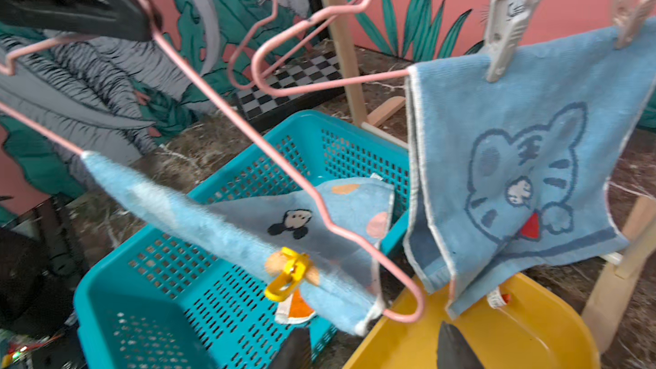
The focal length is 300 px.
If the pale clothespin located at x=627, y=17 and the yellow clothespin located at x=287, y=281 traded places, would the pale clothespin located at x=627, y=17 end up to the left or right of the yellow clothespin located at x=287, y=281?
Left.
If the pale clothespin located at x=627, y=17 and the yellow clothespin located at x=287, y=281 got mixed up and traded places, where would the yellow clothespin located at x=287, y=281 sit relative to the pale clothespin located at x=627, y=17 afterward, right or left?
Right.
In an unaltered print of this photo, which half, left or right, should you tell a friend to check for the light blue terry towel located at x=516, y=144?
Right.
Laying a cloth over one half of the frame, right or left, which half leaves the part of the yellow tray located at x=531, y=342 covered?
Right.
